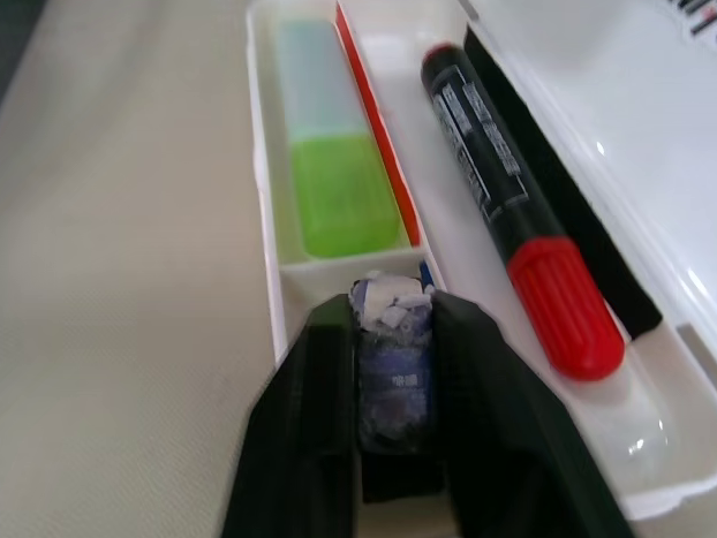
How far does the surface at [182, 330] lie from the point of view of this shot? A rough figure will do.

130 millimetres.

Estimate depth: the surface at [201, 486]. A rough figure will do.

108 millimetres.

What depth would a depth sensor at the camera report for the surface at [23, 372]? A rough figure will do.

121 millimetres.

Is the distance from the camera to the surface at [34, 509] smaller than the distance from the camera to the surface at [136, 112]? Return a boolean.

True

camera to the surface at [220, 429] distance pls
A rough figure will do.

116 millimetres.

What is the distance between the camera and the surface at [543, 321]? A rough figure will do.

115 millimetres.

